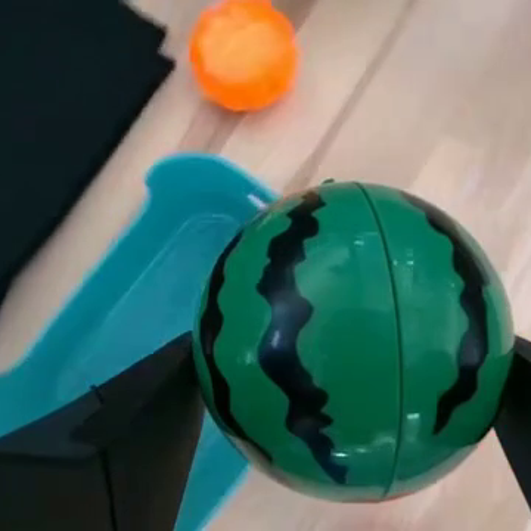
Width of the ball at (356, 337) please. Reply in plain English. The width of the ball at (356, 337) is 5.0 centimeters.
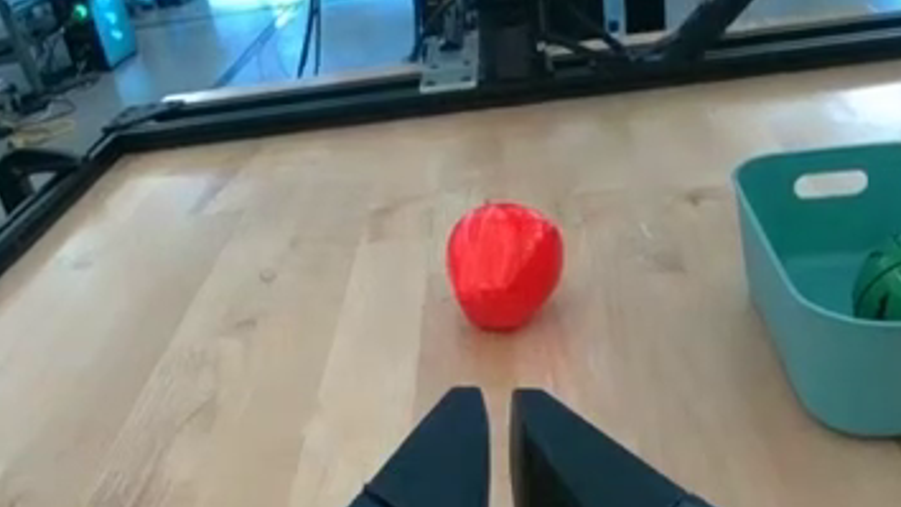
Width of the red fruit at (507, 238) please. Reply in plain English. The width of the red fruit at (507, 238) is 5.6 centimeters.
